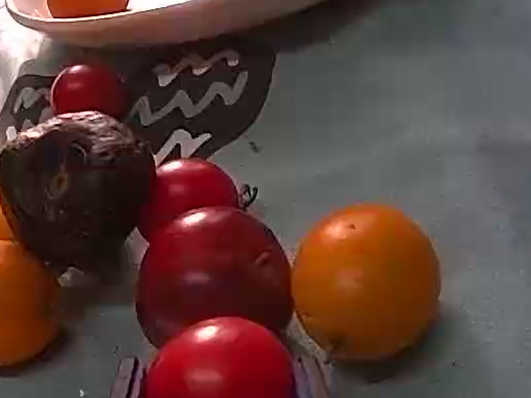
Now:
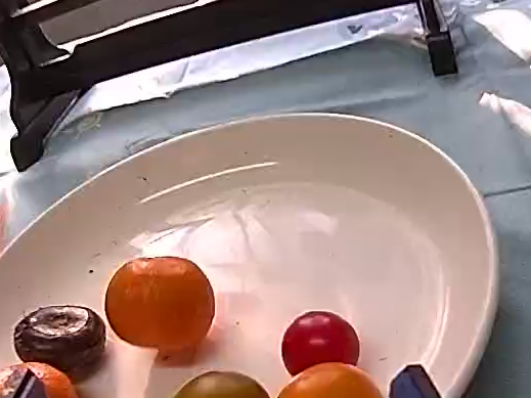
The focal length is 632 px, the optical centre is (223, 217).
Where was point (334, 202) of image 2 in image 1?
out of view
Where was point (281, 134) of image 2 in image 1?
out of view
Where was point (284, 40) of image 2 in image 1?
out of view
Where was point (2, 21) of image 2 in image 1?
out of view
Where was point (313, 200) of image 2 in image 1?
out of view
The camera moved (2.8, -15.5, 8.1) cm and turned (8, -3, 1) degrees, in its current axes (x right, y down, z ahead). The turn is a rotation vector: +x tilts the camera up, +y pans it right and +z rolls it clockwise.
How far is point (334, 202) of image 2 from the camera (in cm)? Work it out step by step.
Same point in image 1: out of view, so can't triangulate
Depth by eye ≈ 31.3 cm
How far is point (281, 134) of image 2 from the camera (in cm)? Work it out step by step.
Same point in image 1: out of view, so can't triangulate
Depth by eye ≈ 34.9 cm
